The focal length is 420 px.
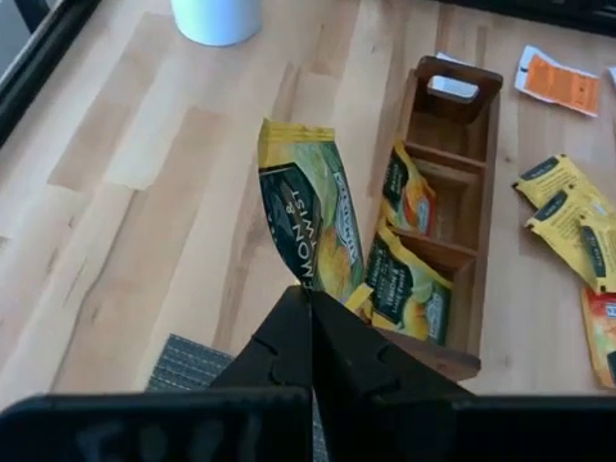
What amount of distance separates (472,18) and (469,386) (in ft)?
1.330

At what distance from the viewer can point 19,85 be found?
360 mm

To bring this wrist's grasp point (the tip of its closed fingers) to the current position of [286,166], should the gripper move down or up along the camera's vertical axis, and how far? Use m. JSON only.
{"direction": "up", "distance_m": 0.038}

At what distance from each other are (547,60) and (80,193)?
0.489m

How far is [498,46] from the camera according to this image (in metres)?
0.471

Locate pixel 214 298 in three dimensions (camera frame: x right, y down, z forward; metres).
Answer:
(-0.071, 0.051, 0.310)

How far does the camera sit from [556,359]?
319 millimetres

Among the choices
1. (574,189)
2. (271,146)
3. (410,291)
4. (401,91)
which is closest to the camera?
(271,146)

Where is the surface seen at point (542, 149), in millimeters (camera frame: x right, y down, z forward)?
(221, -77, 411)

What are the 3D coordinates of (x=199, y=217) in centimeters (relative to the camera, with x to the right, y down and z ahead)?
(-9.0, -1.1, 33.8)

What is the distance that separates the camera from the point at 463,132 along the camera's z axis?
409 mm

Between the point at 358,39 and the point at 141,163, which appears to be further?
the point at 358,39

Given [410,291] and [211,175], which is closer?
[410,291]

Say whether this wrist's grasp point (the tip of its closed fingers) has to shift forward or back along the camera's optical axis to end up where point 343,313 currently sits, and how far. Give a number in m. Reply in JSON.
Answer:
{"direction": "back", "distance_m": 0.019}

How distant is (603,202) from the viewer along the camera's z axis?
38.4cm

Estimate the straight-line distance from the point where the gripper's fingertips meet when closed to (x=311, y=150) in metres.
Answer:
0.047

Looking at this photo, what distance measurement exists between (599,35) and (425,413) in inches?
23.72

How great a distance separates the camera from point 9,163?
0.339 m

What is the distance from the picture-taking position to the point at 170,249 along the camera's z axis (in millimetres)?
323

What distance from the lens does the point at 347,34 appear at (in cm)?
45.6

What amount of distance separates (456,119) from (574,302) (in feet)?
0.624

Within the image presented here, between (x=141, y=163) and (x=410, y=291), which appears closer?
(x=410, y=291)

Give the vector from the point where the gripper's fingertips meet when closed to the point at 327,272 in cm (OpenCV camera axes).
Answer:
(0.4, -0.8, 1.4)

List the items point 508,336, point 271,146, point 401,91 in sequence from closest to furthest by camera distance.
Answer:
1. point 271,146
2. point 508,336
3. point 401,91

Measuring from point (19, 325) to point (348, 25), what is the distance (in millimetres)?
428

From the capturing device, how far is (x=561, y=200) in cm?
37.4

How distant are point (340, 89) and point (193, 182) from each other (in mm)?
178
